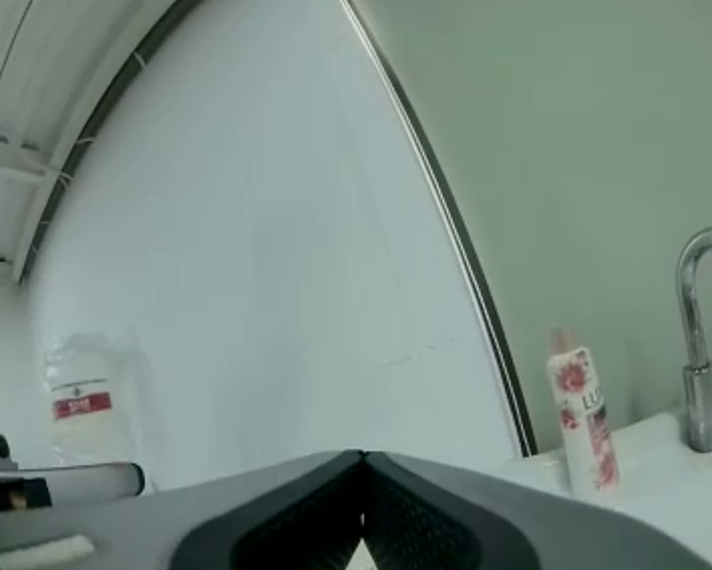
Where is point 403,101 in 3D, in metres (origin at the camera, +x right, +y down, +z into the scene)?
(0.110, -0.447, 0.680)

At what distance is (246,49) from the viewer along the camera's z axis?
0.791 meters

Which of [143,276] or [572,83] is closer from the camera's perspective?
[572,83]

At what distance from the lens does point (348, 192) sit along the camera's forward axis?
0.542 metres

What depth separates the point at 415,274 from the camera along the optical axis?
1.529ft

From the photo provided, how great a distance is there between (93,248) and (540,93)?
1.885m

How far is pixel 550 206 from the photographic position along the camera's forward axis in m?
0.504

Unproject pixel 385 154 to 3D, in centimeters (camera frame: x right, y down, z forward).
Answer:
(5.0, -23.1, 51.5)

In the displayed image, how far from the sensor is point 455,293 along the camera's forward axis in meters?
0.433

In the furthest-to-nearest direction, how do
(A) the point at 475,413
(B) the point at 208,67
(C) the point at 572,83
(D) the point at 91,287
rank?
1. (D) the point at 91,287
2. (B) the point at 208,67
3. (C) the point at 572,83
4. (A) the point at 475,413

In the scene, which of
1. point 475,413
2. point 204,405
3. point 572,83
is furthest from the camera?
point 204,405

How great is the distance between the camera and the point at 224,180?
0.737 meters

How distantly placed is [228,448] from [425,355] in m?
0.545

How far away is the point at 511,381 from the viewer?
50.2cm

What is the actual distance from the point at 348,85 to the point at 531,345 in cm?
62.2

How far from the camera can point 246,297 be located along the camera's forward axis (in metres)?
0.647

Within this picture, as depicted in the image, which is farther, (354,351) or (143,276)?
(143,276)

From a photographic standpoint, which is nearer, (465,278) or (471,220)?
(465,278)

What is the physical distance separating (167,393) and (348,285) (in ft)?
2.266

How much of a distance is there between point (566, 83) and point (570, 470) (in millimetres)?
713

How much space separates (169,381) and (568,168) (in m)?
1.116

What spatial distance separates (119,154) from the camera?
48.14 inches

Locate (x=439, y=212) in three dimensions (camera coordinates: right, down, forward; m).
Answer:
(0.130, -0.115, 0.464)
